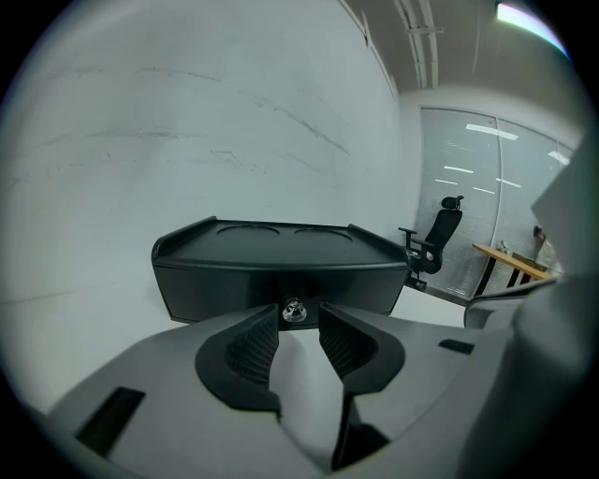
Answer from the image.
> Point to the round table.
Not found
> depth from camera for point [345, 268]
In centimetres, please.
~10.6 cm
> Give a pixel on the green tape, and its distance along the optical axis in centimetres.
Green tape not visible
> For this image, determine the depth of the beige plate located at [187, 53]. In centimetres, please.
No beige plate in this image
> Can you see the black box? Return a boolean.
True
